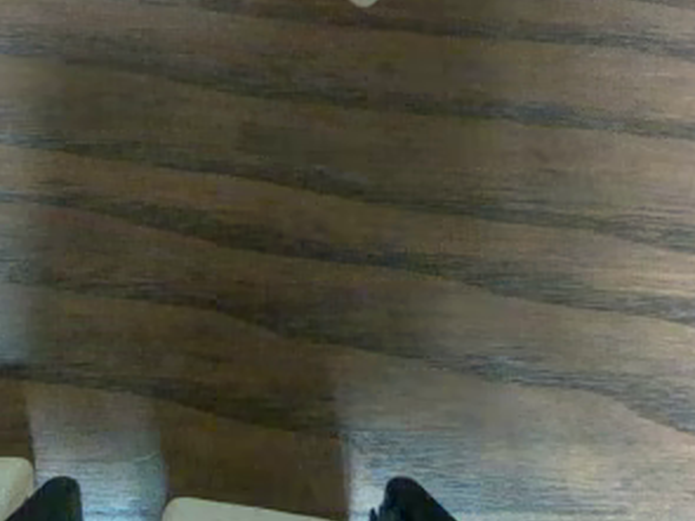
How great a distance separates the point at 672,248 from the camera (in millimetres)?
129

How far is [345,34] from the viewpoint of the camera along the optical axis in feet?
0.381

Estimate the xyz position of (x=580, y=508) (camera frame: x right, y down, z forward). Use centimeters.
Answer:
(3.7, 4.0, 13.1)

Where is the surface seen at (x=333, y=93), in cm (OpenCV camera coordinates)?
(-0.3, -2.5, 11.7)

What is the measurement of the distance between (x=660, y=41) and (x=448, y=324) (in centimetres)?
5.4

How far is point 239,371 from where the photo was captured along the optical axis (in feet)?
0.387

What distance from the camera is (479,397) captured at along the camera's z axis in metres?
0.126

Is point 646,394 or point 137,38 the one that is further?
point 646,394

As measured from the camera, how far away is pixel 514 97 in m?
0.122

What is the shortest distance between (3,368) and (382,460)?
0.061 meters

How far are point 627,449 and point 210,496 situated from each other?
6.7 cm

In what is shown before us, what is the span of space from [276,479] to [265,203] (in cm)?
4.3

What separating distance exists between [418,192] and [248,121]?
28 mm

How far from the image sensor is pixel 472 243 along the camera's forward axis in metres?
0.123

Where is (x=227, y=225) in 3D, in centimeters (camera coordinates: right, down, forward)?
(-1.9, -0.5, 11.5)

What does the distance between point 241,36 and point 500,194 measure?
46 mm

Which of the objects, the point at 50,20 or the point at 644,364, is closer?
the point at 50,20

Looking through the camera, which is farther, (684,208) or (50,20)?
(684,208)

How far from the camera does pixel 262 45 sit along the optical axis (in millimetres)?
114

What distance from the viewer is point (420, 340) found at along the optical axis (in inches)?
4.84

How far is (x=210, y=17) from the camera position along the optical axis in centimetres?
11.2
